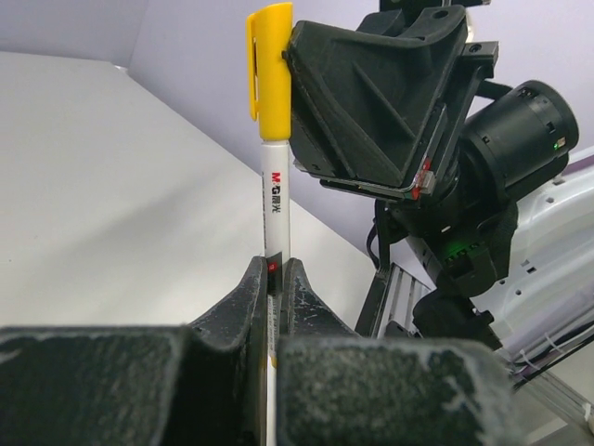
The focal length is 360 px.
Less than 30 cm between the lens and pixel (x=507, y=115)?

yes

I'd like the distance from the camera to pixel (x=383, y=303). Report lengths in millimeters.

It's roughly 593 mm from the lens.

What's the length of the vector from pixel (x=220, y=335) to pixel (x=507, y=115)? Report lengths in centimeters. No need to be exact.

Around 24 cm, point to point.

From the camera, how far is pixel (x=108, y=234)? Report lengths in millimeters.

Somewhere near 403 mm.

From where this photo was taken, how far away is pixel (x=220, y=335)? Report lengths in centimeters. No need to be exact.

Pixel (x=220, y=335) sits about 8 cm away.

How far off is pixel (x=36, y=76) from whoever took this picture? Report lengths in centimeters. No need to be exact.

I'd say 57 cm.

